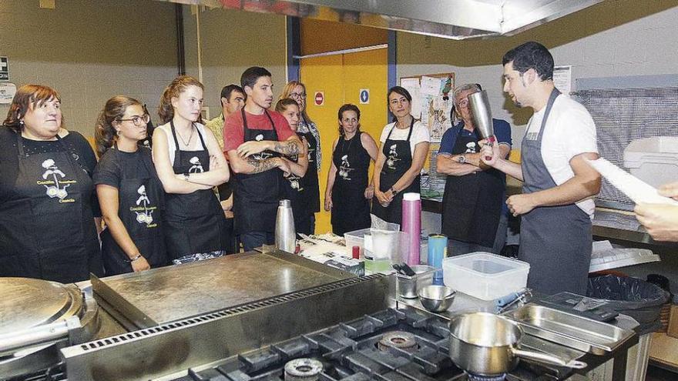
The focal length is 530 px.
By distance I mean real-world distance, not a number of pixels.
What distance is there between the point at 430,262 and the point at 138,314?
105 centimetres

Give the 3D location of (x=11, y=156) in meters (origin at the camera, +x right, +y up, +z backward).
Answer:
(-1.53, 0.16, -2.46)

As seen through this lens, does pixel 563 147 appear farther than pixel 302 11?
Yes

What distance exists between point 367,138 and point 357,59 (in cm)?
113

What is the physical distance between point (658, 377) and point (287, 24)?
4.45m

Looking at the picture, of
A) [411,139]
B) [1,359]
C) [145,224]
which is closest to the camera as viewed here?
[1,359]

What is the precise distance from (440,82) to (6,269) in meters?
3.21

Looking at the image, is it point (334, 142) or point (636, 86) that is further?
point (334, 142)

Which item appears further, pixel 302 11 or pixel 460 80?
pixel 460 80

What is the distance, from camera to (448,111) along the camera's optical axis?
421 centimetres

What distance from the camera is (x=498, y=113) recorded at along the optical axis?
3.90m

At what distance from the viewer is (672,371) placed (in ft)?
9.04

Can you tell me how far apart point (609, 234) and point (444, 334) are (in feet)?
6.39

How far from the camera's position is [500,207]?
349 centimetres

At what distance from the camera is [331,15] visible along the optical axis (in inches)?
56.8

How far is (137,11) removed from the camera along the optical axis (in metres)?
6.21

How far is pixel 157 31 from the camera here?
6.46 m

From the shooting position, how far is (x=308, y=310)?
1.36 m

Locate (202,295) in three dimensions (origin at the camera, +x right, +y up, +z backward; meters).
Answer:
(-0.37, -0.29, -1.45)

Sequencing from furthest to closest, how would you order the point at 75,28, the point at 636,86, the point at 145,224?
1. the point at 75,28
2. the point at 636,86
3. the point at 145,224

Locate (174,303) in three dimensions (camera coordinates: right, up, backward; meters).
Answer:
(-0.43, -0.29, -1.38)

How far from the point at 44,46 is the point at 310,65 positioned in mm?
2823

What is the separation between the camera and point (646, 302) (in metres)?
2.36
